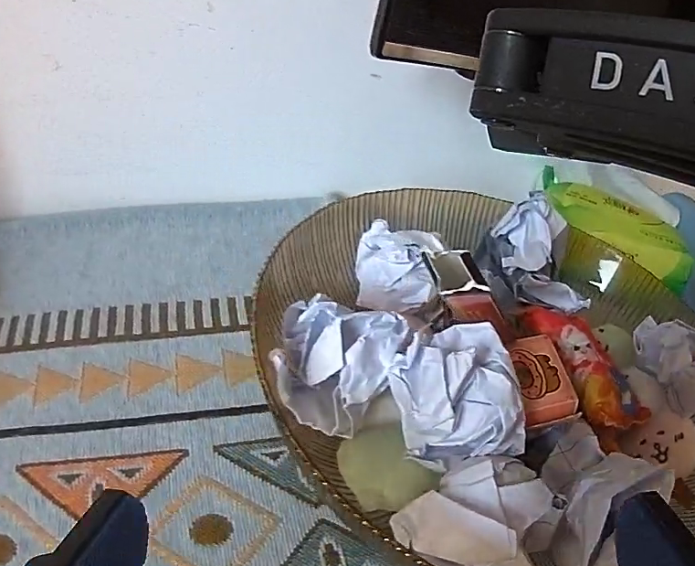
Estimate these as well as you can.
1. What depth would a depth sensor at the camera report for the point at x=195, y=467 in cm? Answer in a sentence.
The camera is separated from the point at x=195, y=467 by 22.2 centimeters.
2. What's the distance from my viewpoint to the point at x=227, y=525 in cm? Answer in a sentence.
The distance from the camera to the point at x=227, y=525 comes out to 20.4 centimeters.
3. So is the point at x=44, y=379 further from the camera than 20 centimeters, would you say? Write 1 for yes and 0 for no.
1
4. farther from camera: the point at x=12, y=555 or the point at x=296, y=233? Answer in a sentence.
Of the point at x=12, y=555 and the point at x=296, y=233, the camera is farther from the point at x=296, y=233.
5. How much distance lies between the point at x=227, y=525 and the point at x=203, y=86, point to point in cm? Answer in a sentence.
The 3D distance between the point at x=227, y=525 and the point at x=203, y=86 comes to 25.7 centimeters.
